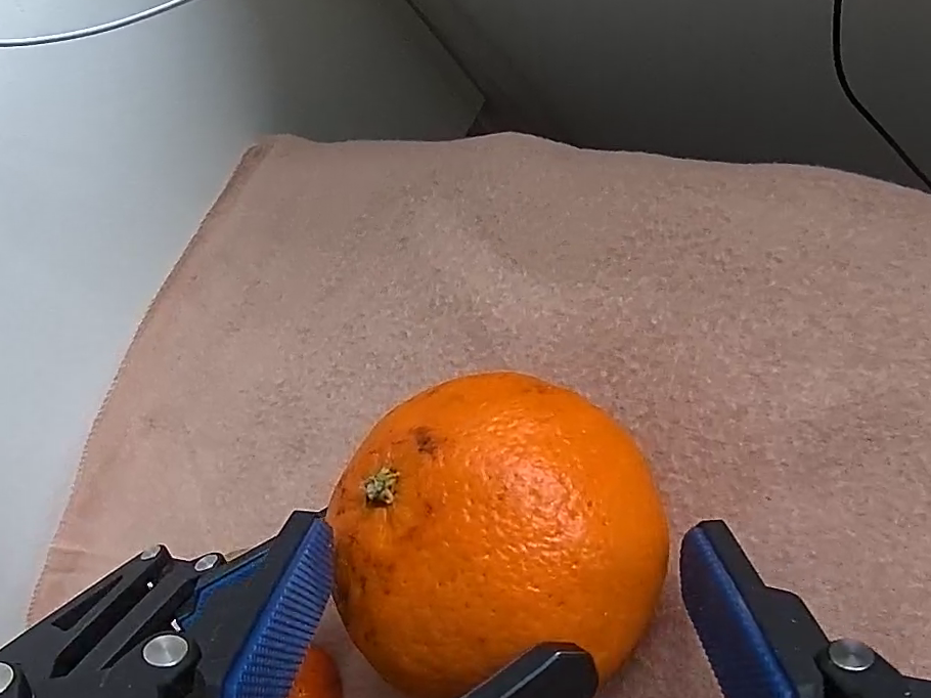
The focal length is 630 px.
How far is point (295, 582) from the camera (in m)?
0.096
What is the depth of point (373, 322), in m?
0.207
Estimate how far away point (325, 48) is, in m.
0.328
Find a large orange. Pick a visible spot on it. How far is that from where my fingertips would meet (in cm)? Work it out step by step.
Where the fingertips would meet: at (506, 538), depth ≈ 12.9 cm
Large orange: at (494, 515), depth ≈ 10.3 cm
Forward = object depth − fingertip depth = 10.3 − 12.9 = -2.6 cm
Right of the fingertips ≈ -0.2 cm
Down from the fingertips ≈ -1.1 cm
Straight-line distance = √(forward² + right² + down²) = √((-2.6)² + (-0.2)² + (-1.1)²) = 2.8 cm
